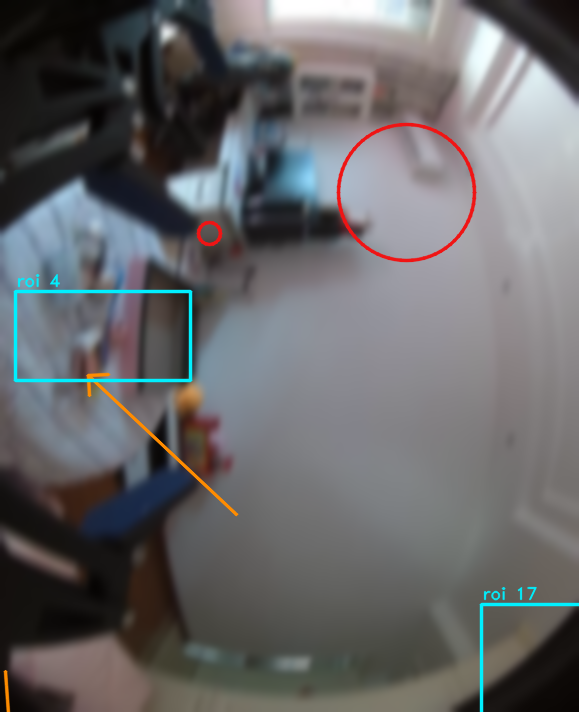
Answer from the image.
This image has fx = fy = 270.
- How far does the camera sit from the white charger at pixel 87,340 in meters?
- 0.36 metres
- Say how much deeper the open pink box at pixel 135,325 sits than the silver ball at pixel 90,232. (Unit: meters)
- 0.16 metres
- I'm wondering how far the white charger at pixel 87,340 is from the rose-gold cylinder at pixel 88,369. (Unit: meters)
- 0.05 metres
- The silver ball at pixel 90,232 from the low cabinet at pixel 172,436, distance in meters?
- 1.25 metres
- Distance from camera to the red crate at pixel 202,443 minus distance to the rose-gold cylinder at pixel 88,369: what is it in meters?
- 1.14 metres
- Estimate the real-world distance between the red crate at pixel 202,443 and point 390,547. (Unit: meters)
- 1.63 metres
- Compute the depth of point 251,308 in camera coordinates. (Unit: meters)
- 1.75 metres
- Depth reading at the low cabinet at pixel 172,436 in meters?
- 1.38 metres
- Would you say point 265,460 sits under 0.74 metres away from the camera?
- no
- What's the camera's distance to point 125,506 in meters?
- 0.07 metres
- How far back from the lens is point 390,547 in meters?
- 1.55 metres
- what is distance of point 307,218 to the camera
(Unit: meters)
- 1.48 metres
